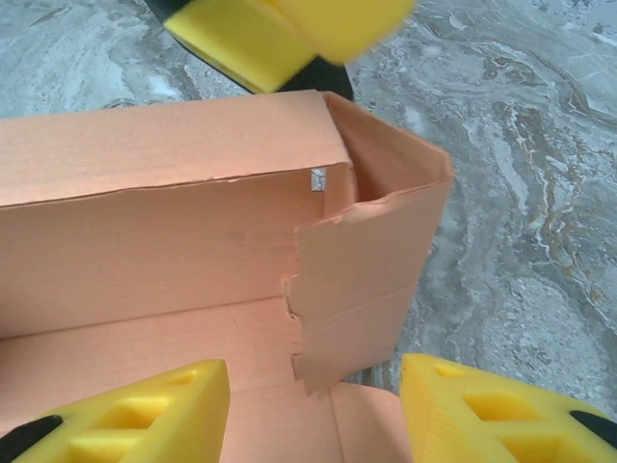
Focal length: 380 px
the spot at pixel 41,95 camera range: 28.3 centimetres.
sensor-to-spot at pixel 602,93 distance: 29.8 centimetres.
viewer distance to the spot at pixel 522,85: 30.3 centimetres.
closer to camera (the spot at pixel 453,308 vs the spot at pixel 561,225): The spot at pixel 453,308.
